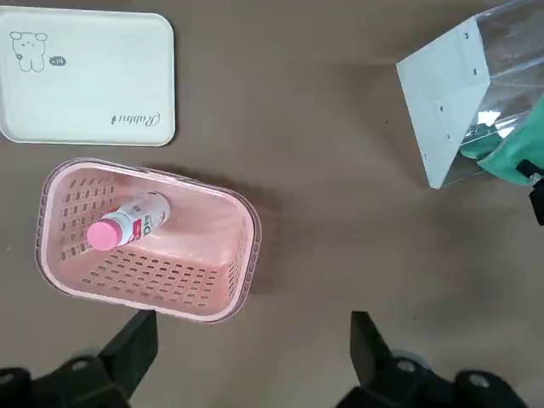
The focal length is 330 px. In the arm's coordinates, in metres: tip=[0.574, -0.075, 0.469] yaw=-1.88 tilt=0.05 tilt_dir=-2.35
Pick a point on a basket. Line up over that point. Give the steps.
Basket: at (153, 281)
Spot straight below the gripper: (261, 198)
Gap right in the picture ≈ -0.177 m
Gap up in the picture ≈ -0.126 m
Picture right, in the arm's axes = (cos(yaw), sin(yaw)) = (cos(-1.88), sin(-1.88)) = (-0.304, -0.953)
Picture up, in the arm's axes = (-sin(yaw), cos(yaw)) = (0.953, -0.304)
Move = gap right × picture right + gap up × picture up = -0.177 × (-0.304, -0.953) + (-0.126) × (0.953, -0.304) = (-0.066, 0.207) m
Target = tip + move = (0.574, -0.075) + (-0.066, 0.207) = (0.508, 0.132) m
Distance to move = √((-0.066)² + 0.207²) = 0.217 m
Lined up already (within 0.02 m)? 0.217 ≥ 0.02, so no
